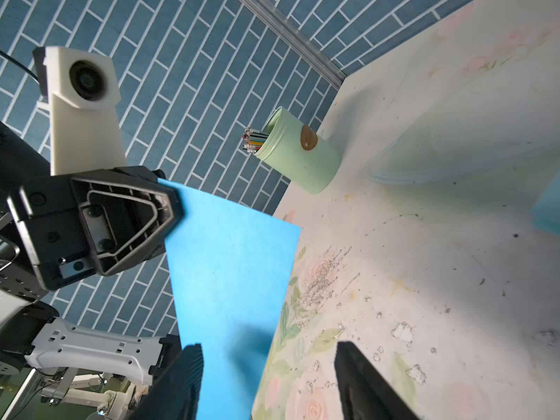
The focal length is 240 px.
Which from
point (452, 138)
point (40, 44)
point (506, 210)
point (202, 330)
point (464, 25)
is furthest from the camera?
point (40, 44)

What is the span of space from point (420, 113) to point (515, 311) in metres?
0.28

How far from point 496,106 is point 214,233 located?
34.0 cm

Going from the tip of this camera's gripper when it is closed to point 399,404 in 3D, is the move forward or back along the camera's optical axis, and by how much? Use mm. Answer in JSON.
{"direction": "back", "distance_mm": 32}

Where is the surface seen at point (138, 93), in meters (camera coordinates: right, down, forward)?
(-0.365, -0.278, 0.587)

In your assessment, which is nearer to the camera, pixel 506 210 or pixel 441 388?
pixel 441 388

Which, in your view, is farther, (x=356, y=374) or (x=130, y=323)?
(x=130, y=323)

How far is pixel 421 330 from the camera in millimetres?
234

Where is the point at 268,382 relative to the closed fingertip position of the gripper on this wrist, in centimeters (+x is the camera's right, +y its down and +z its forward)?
(-1.3, 20.3, 27.5)

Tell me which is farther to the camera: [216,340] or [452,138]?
[452,138]

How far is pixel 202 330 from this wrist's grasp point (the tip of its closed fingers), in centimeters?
5.0

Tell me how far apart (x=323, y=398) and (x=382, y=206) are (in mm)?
245

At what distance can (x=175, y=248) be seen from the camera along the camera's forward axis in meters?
0.13

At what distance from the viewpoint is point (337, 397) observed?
10.51 inches

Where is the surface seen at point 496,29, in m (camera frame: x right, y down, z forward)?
(0.280, -0.219, 0.337)

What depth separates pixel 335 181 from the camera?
19.21 inches

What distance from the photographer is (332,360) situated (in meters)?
0.30

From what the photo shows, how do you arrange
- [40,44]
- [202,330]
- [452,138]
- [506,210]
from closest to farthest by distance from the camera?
[202,330] < [506,210] < [452,138] < [40,44]

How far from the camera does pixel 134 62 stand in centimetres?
57.5

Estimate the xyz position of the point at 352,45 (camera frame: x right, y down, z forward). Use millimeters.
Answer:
(186, -399, 646)

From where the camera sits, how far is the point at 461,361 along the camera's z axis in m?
0.20

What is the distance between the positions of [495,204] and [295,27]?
2.206 ft

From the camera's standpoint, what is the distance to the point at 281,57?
0.71m

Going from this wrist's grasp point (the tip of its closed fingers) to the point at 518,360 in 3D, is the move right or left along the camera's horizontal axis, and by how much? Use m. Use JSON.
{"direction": "right", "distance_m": 0.174}

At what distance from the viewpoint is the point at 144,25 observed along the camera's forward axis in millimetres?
573

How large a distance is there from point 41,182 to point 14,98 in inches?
25.09

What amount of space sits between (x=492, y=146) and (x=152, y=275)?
762 mm
